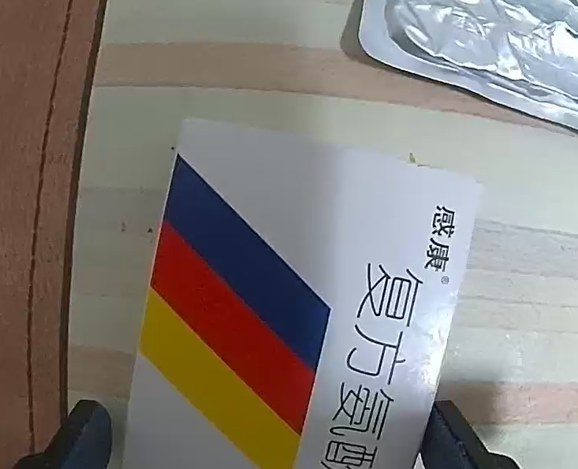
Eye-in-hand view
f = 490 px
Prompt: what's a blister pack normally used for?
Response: holding pills or capsules

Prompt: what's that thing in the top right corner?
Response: a silver blister pack

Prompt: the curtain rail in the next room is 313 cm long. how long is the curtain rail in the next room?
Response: 313 cm

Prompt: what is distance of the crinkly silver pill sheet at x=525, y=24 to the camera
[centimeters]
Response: 10.7

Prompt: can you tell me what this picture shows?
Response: a white box with blue, red and yellow stripes and chinese writing sits on a striped wooden surface between dark gripper tips, with a silver blister pack nearby.

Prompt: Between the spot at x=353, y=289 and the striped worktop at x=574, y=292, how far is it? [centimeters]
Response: 5.8

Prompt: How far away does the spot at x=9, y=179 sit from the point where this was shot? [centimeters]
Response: 10.5

